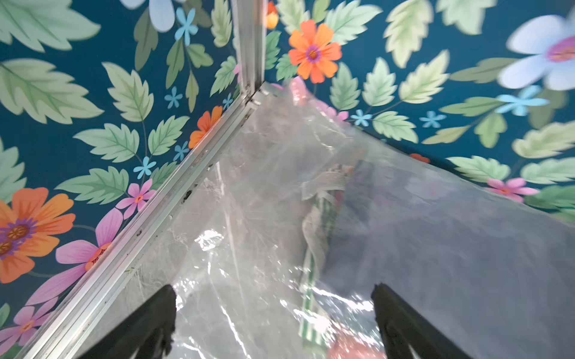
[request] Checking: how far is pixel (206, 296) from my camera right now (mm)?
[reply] 243
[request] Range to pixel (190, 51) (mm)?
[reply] 280
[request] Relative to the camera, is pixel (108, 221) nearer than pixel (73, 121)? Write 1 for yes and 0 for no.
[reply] 0
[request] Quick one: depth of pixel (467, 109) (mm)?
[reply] 274
